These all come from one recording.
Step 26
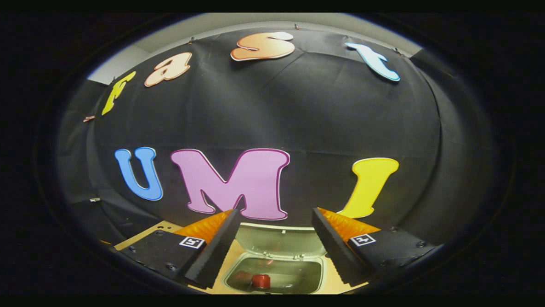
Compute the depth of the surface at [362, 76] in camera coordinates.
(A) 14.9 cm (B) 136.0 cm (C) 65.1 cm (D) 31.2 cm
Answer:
D
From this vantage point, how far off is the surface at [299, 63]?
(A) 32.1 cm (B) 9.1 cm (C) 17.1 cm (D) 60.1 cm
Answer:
A
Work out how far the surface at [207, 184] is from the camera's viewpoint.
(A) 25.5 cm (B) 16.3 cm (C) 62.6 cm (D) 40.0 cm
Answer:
D
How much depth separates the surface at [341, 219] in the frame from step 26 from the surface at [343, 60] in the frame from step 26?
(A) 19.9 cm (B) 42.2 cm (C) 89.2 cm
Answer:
A
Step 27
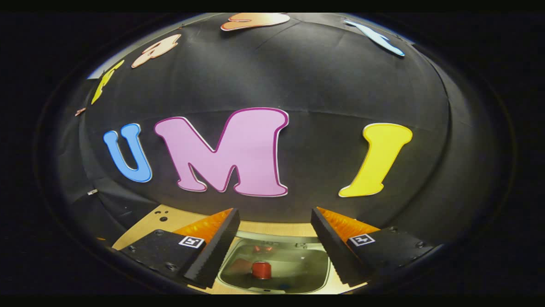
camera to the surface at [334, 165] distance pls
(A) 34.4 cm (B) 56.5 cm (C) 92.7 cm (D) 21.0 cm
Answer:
A
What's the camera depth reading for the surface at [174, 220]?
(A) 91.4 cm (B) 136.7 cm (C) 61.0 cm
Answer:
C
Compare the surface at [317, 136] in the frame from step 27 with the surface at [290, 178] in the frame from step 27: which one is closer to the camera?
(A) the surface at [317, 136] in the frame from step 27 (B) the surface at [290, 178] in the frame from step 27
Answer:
A
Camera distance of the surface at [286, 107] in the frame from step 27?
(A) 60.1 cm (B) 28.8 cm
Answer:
B
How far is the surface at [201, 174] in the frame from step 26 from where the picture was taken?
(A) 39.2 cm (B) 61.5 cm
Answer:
A
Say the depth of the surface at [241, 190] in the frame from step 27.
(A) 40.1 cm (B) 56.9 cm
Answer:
A
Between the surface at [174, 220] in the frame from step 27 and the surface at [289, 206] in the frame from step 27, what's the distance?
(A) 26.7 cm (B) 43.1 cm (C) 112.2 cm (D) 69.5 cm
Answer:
D
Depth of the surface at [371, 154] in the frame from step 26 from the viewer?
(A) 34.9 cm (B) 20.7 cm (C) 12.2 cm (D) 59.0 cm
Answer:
A
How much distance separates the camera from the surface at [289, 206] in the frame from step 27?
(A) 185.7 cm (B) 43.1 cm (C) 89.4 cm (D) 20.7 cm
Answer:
B
